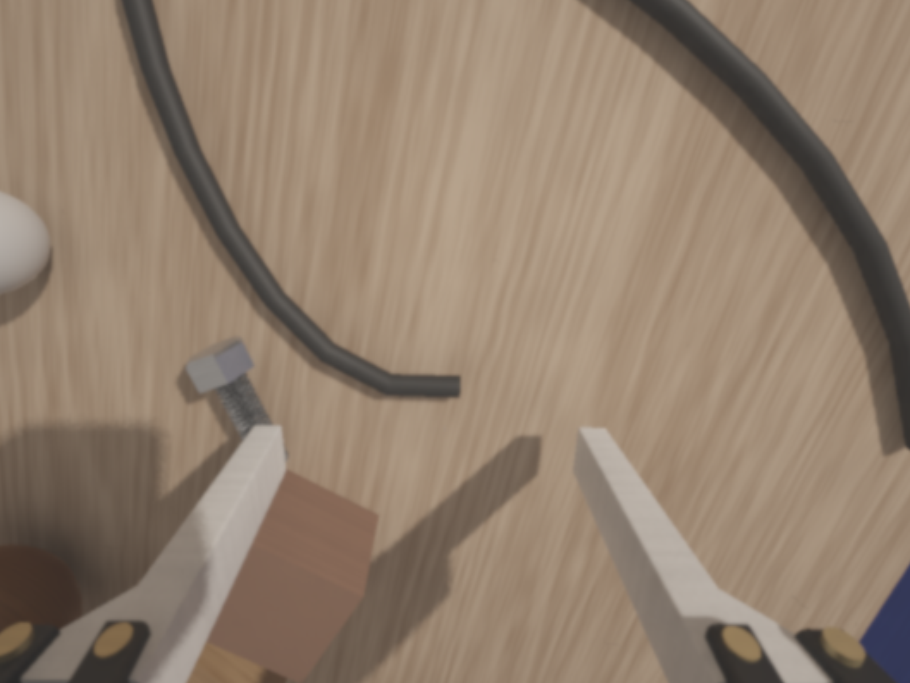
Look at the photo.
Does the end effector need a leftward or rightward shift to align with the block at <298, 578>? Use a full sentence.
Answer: To bring the tool in line with the block at <298, 578>, nudge it left.
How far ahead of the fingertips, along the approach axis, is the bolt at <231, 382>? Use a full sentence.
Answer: The remaining forward travel before the fingers are even with the bolt at <231, 382> is 0.8 cm.
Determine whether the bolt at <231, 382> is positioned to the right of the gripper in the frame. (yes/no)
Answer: no
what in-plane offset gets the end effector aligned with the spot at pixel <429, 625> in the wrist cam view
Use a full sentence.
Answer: Centering the claw on the spot at pixel <429, 625> means moving it 0.0 cm to the left and 8.9 cm down.
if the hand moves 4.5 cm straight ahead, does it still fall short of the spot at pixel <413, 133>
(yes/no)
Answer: no
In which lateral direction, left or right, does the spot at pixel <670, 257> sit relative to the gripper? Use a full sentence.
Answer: From the hand's current position, the spot at pixel <670, 257> is to the right.
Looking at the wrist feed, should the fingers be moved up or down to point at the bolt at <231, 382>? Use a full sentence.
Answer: In the camera picture, the jaws need to travel toward the bolt at <231, 382> by going up.
